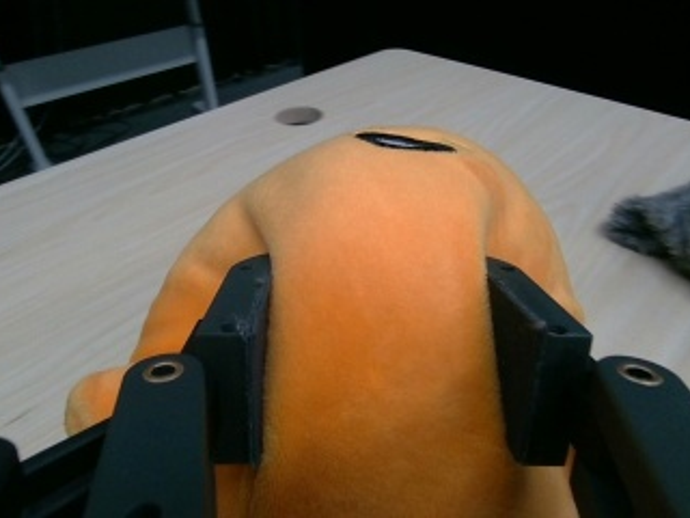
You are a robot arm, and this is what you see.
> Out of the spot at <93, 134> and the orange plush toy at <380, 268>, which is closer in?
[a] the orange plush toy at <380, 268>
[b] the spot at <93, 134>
[a]
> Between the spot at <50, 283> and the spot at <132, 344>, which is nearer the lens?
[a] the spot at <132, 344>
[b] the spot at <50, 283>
[a]
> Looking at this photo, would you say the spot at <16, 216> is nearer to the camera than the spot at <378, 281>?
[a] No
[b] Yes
[a]
